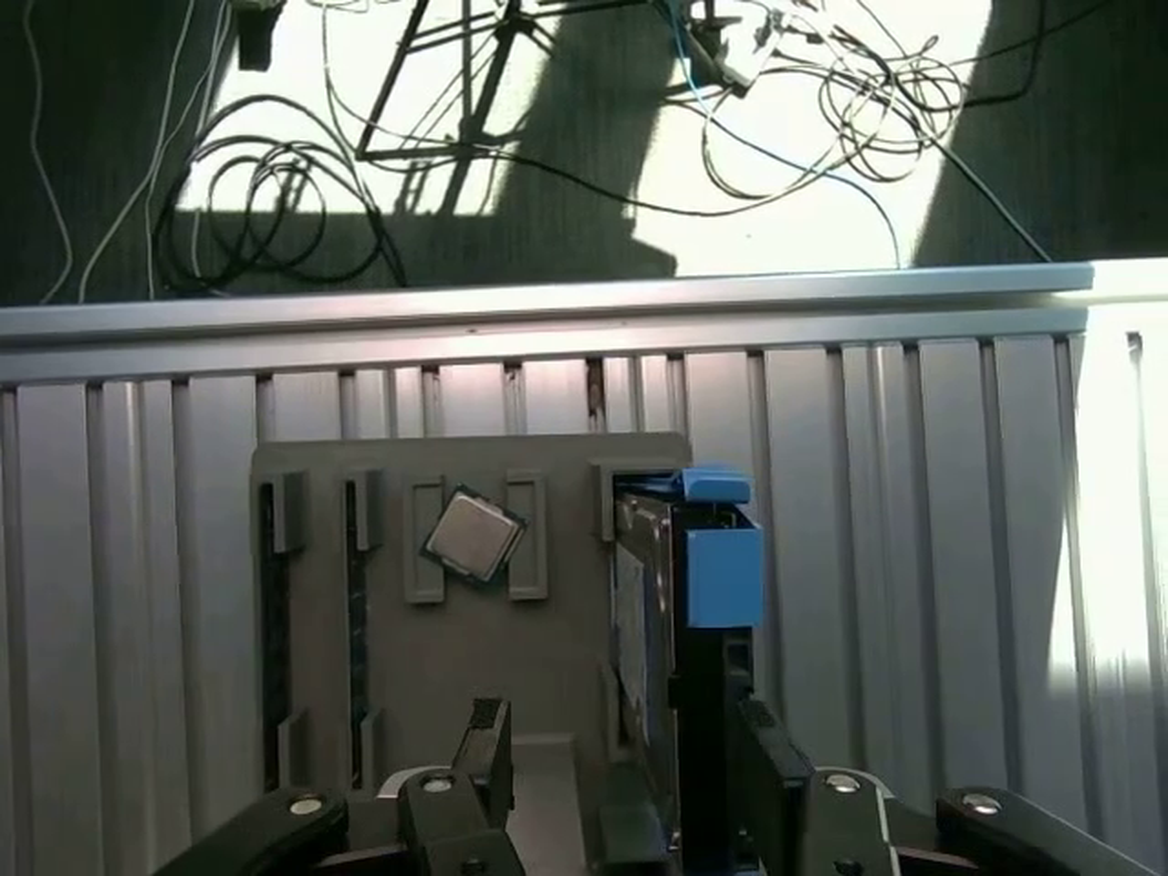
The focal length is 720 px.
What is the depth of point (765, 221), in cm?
122.4
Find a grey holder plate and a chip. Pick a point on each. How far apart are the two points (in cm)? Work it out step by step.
Grey holder plate: pixel (477, 648), depth ≈ 33.8 cm
Chip: pixel (473, 537), depth ≈ 32.8 cm
Difference in the image plane ≈ 5.3 cm
Depth difference = 33.8 - 32.8 = 1.0 cm
Distance = sqrt(difference in the image plane^2 + depth difference^2) = sqrt(5.3^2 + 1.0^2) = 5.4 cm
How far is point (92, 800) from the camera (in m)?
0.335
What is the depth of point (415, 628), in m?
0.337
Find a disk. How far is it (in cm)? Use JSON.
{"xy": [718, 572], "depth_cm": 19.3}
